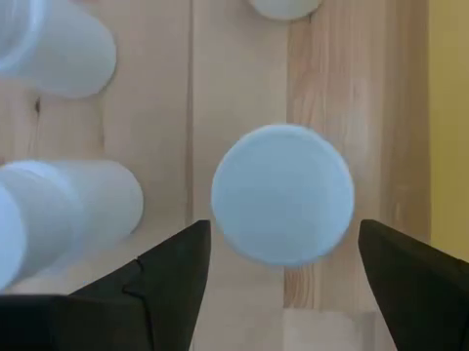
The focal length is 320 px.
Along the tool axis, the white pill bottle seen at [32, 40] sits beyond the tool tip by 1.4cm.
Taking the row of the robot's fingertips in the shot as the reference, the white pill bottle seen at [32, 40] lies above it.
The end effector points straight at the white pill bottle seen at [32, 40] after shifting 8.2cm to the left and 6.1cm up.
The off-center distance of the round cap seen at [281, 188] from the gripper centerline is 0.4cm to the left.
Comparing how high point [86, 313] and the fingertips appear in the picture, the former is lower.
